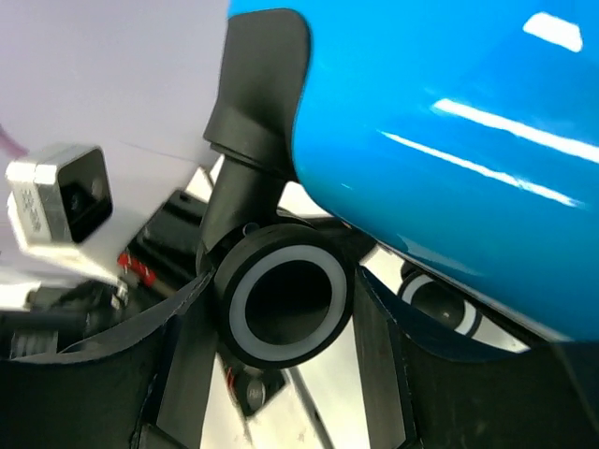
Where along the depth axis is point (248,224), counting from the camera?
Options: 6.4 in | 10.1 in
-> 6.4 in
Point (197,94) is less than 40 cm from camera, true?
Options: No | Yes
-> No
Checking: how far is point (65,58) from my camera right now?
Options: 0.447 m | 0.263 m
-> 0.447 m
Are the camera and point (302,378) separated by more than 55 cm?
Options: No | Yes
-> No
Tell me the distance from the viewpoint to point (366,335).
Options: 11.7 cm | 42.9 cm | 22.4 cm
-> 11.7 cm
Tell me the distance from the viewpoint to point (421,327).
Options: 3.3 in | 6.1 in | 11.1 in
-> 3.3 in
